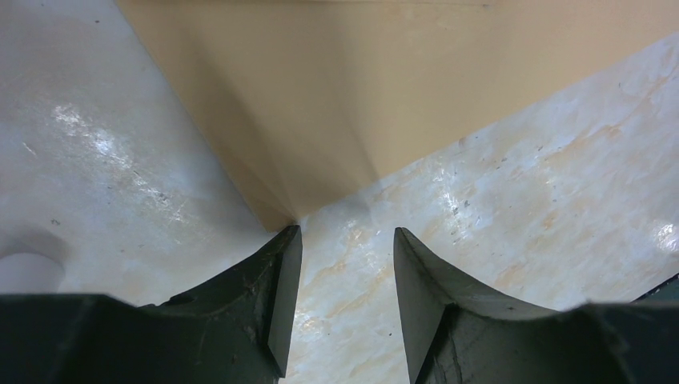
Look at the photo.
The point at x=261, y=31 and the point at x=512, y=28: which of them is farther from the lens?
The point at x=512, y=28.
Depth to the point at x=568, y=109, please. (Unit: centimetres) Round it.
Approx. 17 cm.
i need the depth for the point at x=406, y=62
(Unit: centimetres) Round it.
Approx. 13 cm.
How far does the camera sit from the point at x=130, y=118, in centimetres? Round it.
Approx. 11 cm.
